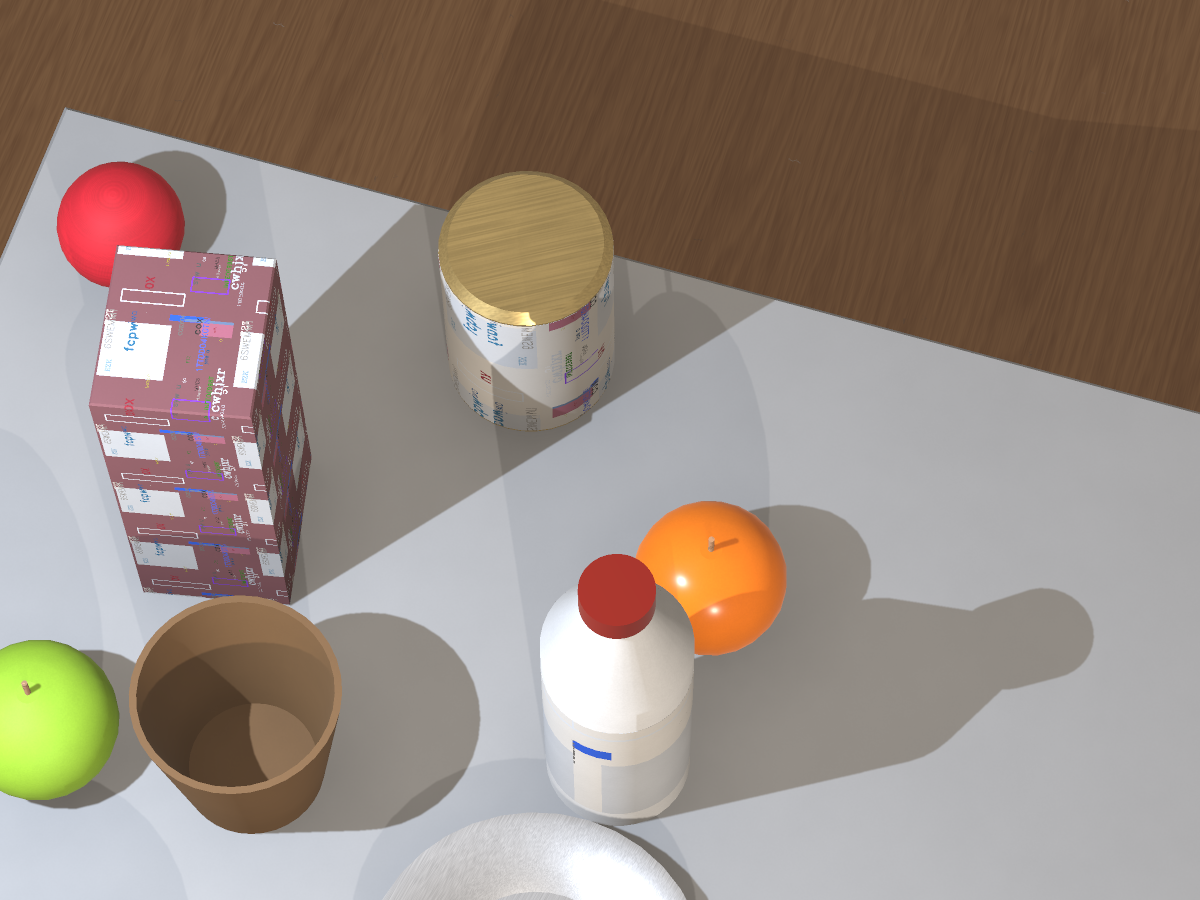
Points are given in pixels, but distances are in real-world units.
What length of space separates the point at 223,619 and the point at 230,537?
0.039 meters

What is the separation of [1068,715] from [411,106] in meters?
0.999

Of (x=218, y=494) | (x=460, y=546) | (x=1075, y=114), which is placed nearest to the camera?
(x=218, y=494)

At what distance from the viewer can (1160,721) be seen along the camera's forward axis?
5.267 ft

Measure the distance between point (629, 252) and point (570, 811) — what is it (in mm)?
896

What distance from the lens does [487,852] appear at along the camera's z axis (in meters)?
1.570

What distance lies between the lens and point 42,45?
98.81 inches

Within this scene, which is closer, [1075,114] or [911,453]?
[911,453]

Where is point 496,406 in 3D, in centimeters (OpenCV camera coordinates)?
(-4.5, -1.9, 164.6)

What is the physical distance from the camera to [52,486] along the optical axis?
1656 mm

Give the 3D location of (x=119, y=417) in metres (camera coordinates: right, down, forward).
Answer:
(-0.188, -0.013, 1.474)

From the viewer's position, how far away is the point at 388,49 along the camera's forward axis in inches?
98.69

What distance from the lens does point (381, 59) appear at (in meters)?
2.503

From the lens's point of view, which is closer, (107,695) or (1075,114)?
(107,695)

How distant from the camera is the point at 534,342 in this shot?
1.584 meters

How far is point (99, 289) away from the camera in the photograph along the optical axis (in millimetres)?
1698
